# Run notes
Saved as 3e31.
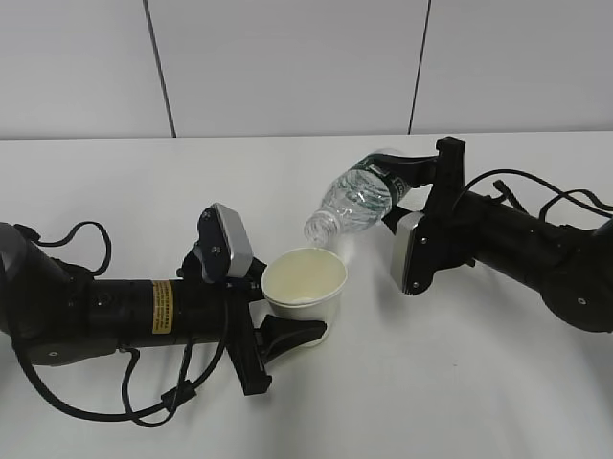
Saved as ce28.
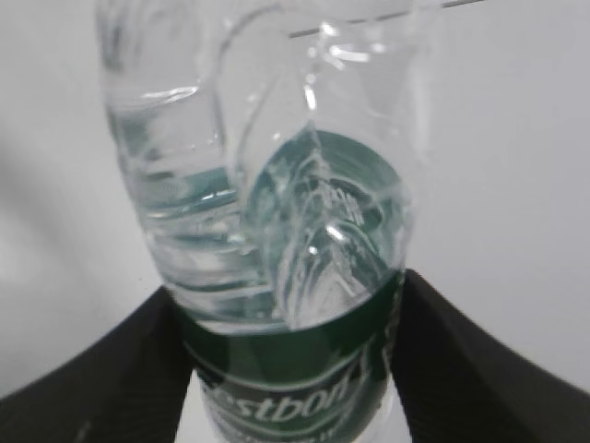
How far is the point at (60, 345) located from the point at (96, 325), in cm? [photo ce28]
2.5 centimeters.

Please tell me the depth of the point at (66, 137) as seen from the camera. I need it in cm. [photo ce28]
21.3 centimeters.

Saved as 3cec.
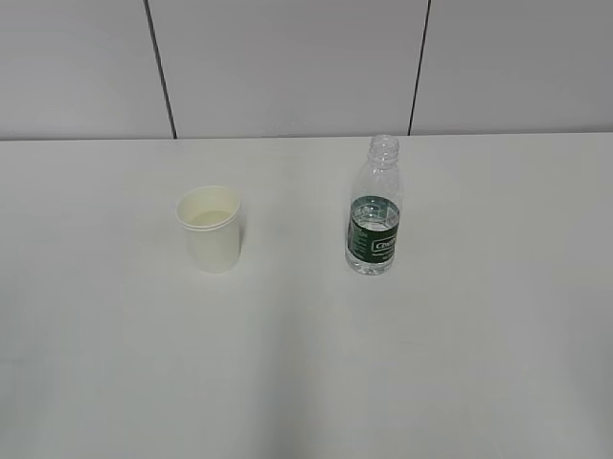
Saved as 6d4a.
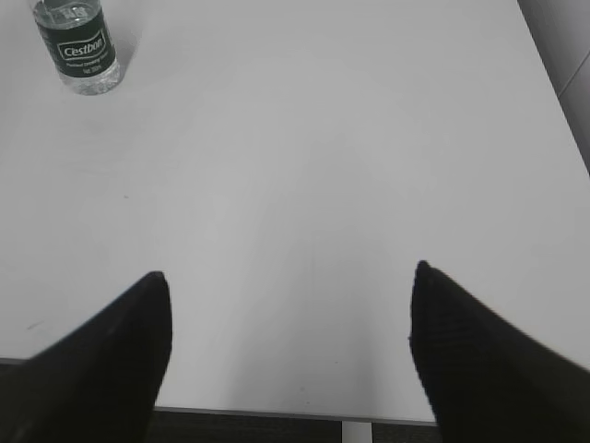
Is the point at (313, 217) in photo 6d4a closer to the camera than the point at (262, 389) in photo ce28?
Nope.

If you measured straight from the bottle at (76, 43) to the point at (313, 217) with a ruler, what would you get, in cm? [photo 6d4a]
25.9 centimeters.

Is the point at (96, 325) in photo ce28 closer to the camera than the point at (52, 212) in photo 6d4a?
Yep.

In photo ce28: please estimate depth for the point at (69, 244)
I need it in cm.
20.4 centimeters.

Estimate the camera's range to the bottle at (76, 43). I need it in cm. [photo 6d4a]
40.2 centimeters.

